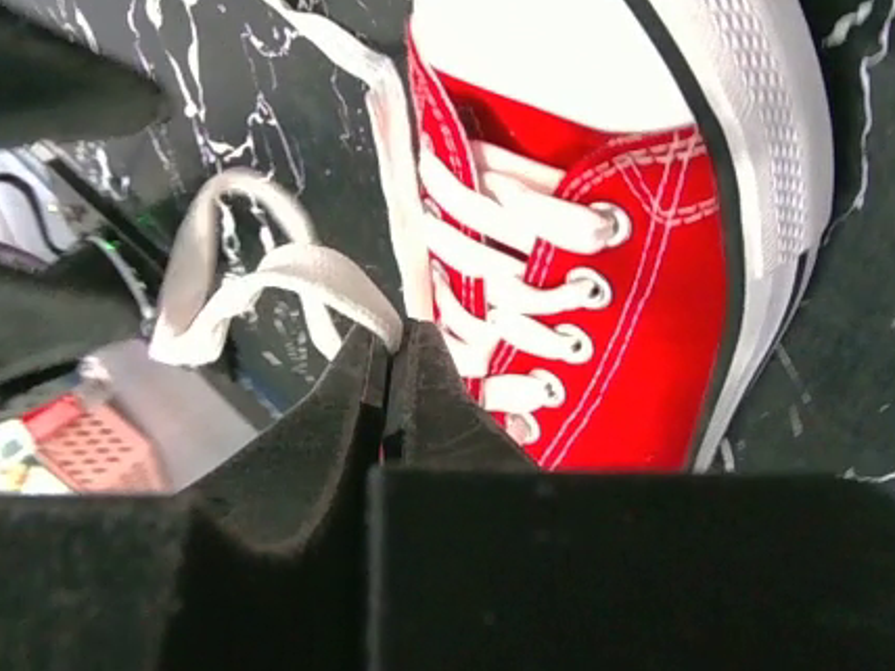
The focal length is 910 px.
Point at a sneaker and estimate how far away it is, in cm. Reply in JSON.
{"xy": [615, 78], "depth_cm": 15.3}
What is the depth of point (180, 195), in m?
0.47
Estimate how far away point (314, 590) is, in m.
0.05
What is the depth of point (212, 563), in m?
0.04
